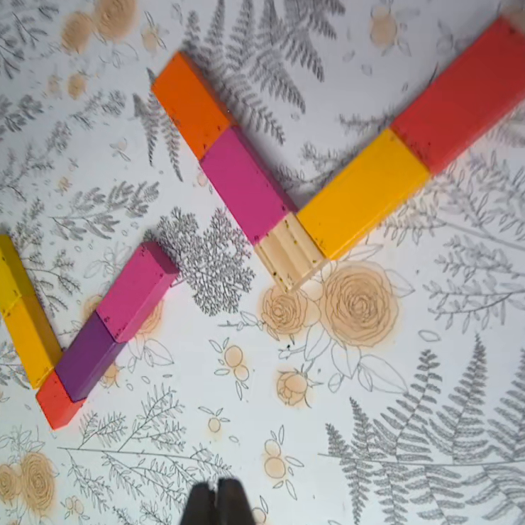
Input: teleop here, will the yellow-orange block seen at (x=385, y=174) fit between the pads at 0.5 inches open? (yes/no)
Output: no
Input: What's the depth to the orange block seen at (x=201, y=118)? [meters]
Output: approx. 0.284 meters
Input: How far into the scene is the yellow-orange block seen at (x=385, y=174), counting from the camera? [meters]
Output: approx. 0.228 meters
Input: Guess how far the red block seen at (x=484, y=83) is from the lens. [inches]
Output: approx. 8.1 inches
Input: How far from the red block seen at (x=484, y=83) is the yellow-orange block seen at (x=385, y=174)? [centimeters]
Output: approx. 5.4 centimeters
